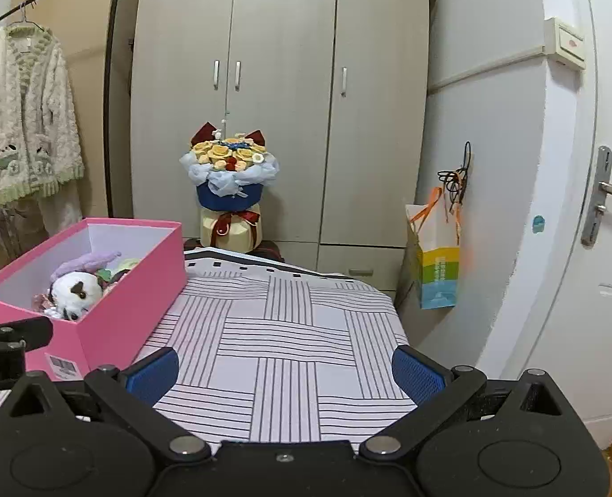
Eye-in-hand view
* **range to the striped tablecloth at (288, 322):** 48 centimeters
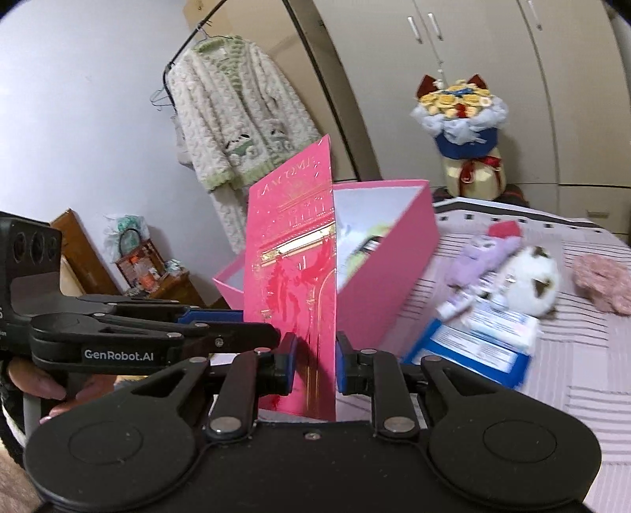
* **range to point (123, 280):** 131 centimeters
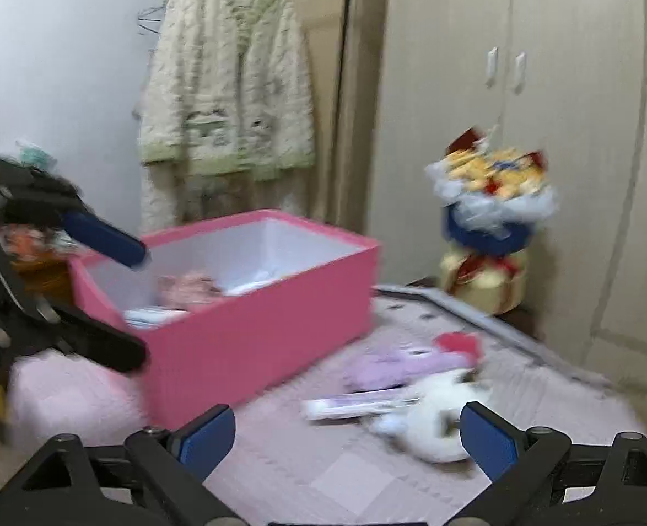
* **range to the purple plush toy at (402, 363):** 38 centimeters
